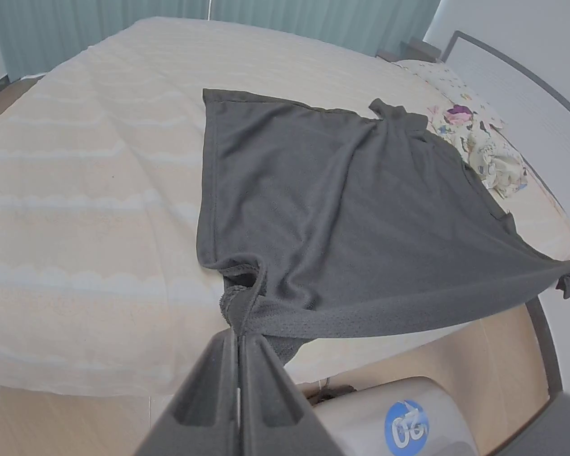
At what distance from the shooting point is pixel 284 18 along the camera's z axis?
4.028 feet

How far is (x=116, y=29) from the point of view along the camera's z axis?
97.5 centimetres

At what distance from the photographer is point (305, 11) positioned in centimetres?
121.7

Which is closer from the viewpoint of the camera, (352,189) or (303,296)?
(303,296)

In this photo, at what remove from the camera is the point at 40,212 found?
0.138m

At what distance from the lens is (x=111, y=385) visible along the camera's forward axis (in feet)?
0.470

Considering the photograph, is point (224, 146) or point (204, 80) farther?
point (204, 80)

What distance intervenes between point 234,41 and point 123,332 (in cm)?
88.0

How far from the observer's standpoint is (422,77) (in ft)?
4.020

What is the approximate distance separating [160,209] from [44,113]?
0.938ft

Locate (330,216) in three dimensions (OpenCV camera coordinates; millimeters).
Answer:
(43, -10, 222)

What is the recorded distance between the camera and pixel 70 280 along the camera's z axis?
12.5cm

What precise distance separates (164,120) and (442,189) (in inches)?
16.37

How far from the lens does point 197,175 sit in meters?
0.224

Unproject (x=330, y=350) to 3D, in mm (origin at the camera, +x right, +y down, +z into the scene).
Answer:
(41, 103, 189)

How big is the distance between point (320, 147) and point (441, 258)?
0.191 m

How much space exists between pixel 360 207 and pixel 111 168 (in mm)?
266

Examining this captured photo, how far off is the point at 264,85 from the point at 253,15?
1318mm

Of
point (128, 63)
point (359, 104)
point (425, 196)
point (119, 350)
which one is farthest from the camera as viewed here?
point (359, 104)

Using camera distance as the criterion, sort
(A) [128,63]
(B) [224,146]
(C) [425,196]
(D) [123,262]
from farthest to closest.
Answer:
(A) [128,63] > (C) [425,196] > (B) [224,146] > (D) [123,262]

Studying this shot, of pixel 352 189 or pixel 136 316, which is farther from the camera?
pixel 352 189

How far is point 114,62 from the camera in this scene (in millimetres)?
356

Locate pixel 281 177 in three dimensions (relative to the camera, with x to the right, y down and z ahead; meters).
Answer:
(-0.003, -0.052, 0.239)
